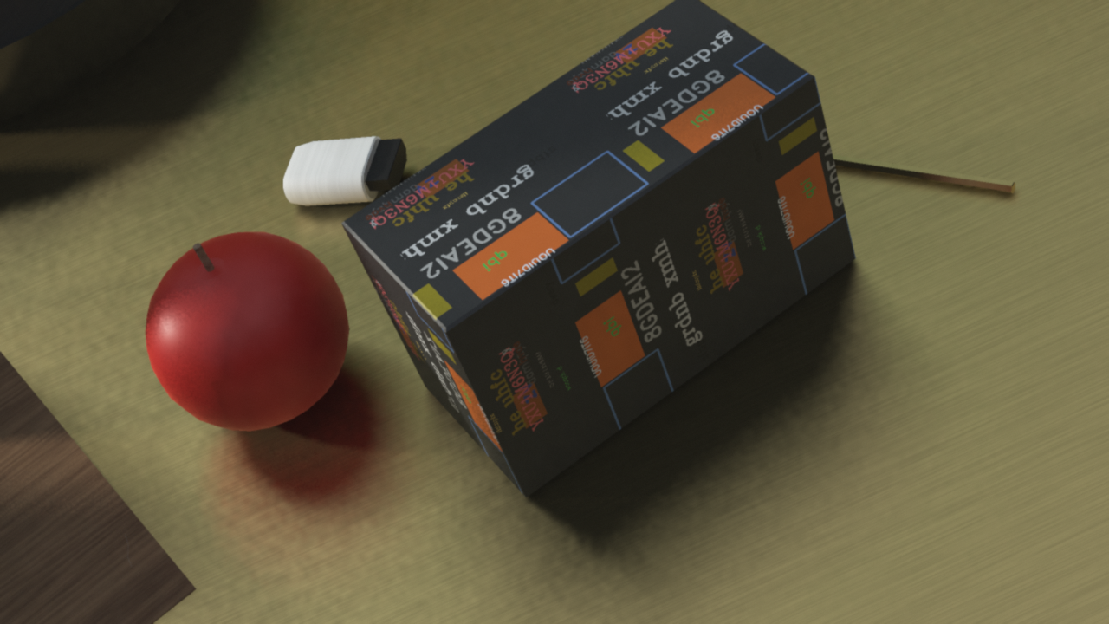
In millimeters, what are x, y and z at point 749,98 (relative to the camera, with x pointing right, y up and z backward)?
(54, 59, -498)

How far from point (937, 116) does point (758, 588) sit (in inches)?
7.28

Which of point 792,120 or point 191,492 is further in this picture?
point 191,492

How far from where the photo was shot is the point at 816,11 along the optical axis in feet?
2.084

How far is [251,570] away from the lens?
21.08 inches

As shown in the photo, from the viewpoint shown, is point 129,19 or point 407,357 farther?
point 129,19

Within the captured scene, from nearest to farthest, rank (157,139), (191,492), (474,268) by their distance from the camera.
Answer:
(474,268) < (191,492) < (157,139)

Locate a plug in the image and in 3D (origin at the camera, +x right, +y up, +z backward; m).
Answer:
[344,170], at (-0.074, 0.050, -0.627)

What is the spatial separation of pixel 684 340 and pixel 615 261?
46 millimetres

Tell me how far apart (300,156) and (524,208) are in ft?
0.557

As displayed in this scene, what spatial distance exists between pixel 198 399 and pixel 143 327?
0.090 m

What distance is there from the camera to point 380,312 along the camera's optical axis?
0.594 metres

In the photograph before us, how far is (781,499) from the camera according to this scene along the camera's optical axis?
0.500m

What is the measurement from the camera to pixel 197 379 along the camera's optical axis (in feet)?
1.761

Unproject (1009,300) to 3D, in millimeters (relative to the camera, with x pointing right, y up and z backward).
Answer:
(133, 3, -524)

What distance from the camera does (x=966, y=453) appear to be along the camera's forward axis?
49.3 centimetres

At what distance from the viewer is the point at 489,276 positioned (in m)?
0.479

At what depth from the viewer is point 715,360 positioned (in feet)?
1.768
